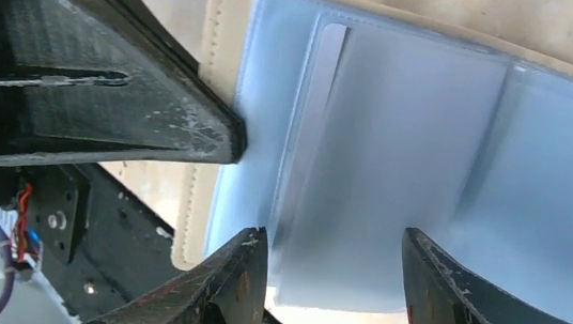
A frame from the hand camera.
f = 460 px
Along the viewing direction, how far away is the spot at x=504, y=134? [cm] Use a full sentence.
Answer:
The estimated depth of the spot at x=504, y=134 from the camera is 14.4cm.
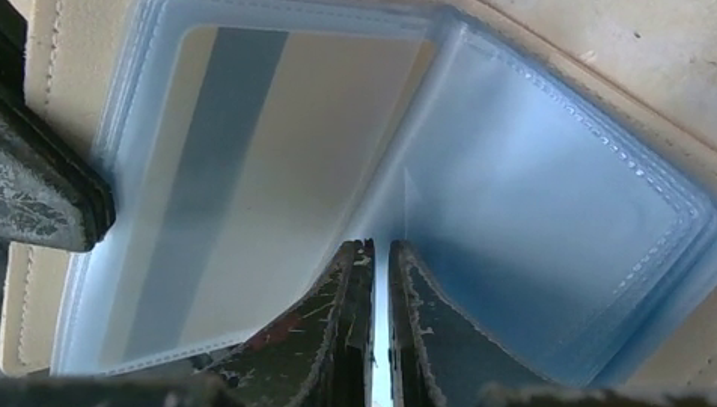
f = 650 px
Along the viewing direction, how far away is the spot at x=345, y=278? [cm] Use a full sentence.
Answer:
The estimated depth of the spot at x=345, y=278 from the camera is 11.8cm.
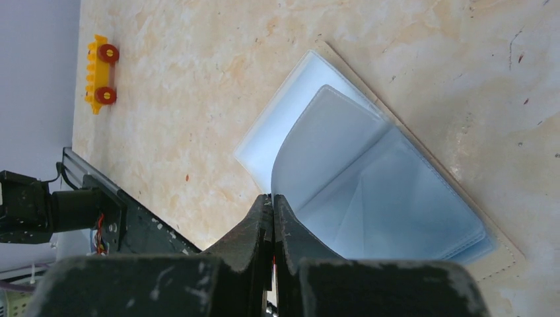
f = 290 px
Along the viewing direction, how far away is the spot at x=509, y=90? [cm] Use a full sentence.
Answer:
The estimated depth of the spot at x=509, y=90 from the camera is 12.2cm.
